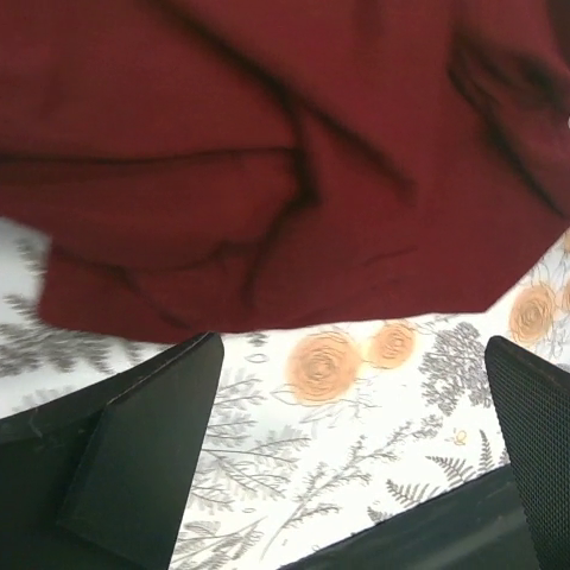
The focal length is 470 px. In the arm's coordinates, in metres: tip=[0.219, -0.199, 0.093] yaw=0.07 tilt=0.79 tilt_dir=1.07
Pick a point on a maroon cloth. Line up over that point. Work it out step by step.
Maroon cloth: at (233, 165)
Where the gripper would land: (283, 300)
Error right in the image ≈ -0.024 m
Error up in the image ≈ 0.056 m
Image right, in the arm's axes = (cos(yaw), sin(yaw)) = (cos(0.07), sin(0.07)) = (0.998, 0.070)
Image up, in the arm's axes = (-sin(yaw), cos(yaw)) = (-0.070, 0.998)
Move = error right × image right + error up × image up = -0.024 × (0.998, 0.070) + 0.056 × (-0.070, 0.998) = (-0.028, 0.054) m
Target = tip + move = (0.219, -0.199) + (-0.028, 0.054) = (0.191, -0.145) m
Length of the move = √((-0.028)² + 0.054²) = 0.061 m
Lined up before moving (within 0.02 m)? 0.061 ≥ 0.02, so no
